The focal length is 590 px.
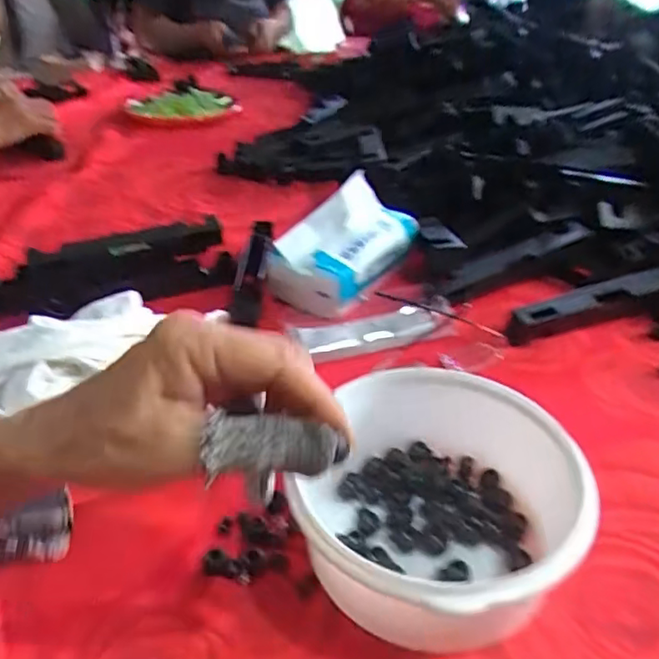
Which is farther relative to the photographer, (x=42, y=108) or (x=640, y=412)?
(x=42, y=108)

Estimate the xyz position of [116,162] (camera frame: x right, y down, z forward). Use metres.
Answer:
(-0.349, -0.274, 0.963)

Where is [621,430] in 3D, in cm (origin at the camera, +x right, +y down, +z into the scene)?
(22.2, 7.7, 44.7)

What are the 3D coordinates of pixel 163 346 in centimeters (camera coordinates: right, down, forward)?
(-6.2, 0.6, 21.9)

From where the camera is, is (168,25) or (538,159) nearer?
(538,159)

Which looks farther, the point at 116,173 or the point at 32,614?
the point at 116,173

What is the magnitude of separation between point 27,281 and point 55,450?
42.8cm

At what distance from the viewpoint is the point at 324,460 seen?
0.731 ft

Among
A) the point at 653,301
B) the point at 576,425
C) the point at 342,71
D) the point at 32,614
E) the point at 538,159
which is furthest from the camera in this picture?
the point at 342,71

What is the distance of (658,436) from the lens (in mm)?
441

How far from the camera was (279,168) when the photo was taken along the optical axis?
888 mm

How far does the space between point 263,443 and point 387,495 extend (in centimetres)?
20.0

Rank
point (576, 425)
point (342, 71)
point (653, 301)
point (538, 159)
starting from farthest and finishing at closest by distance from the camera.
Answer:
point (342, 71) → point (538, 159) → point (653, 301) → point (576, 425)

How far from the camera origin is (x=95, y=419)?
0.218 metres

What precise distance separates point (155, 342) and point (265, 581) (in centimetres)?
19.8

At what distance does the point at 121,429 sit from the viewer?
0.214m

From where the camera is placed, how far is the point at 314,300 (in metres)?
0.591

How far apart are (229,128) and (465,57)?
41.6cm

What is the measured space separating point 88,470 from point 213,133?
924mm

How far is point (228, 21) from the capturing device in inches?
52.52

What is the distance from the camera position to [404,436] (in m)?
0.411

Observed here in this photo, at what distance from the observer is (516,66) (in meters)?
0.895

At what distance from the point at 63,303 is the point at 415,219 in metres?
0.374
